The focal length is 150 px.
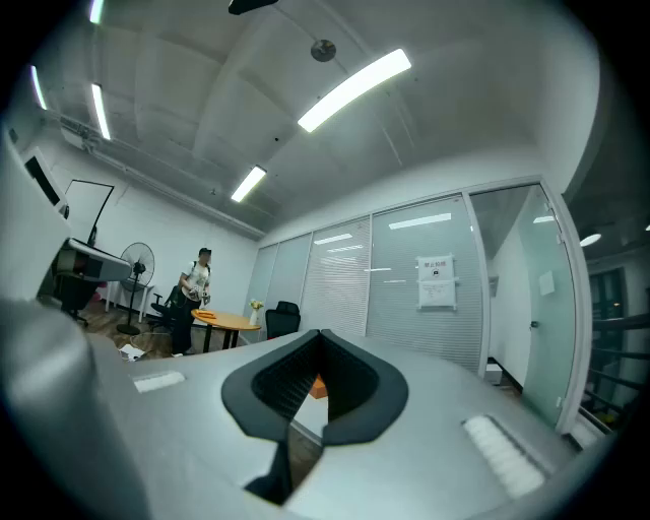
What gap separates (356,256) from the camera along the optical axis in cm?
183.7

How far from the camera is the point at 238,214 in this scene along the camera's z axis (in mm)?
3740

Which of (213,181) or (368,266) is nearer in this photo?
(368,266)

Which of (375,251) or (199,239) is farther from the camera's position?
(199,239)

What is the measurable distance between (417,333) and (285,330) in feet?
5.075

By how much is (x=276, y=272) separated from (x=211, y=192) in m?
2.051

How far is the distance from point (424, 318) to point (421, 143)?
220.7 centimetres

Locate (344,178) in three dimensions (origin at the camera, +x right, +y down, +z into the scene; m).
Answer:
(0.356, -1.367, 2.484)

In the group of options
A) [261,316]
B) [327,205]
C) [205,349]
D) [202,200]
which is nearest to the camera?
[205,349]

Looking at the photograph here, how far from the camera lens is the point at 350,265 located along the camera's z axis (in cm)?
185.0

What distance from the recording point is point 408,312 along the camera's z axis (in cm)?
125.7

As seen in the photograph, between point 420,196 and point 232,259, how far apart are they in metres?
4.010

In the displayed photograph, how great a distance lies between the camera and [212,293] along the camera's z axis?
9.996 ft

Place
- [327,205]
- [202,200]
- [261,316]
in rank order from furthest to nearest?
[202,200] > [261,316] > [327,205]

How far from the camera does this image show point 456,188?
1.219 m

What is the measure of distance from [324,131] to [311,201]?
129.6 centimetres

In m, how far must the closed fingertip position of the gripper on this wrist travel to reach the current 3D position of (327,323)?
1.844

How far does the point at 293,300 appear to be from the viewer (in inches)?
92.36

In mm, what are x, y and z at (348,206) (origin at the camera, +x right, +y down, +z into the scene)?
(364, -746, 2199)

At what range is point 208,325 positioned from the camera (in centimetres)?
172.3

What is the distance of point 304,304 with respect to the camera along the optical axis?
2.156 m

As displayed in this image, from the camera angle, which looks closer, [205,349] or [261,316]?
[205,349]

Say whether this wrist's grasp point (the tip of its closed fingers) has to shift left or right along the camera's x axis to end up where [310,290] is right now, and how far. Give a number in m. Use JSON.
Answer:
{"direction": "left", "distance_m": 0.194}

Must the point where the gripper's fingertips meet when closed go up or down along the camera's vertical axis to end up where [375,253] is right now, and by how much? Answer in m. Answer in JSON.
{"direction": "up", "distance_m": 0.093}

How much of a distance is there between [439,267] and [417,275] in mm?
208

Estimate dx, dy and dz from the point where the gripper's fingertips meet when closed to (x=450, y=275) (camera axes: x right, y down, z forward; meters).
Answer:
(1.092, 0.109, 0.995)

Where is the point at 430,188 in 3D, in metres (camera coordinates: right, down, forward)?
(1.177, -0.764, 1.431)
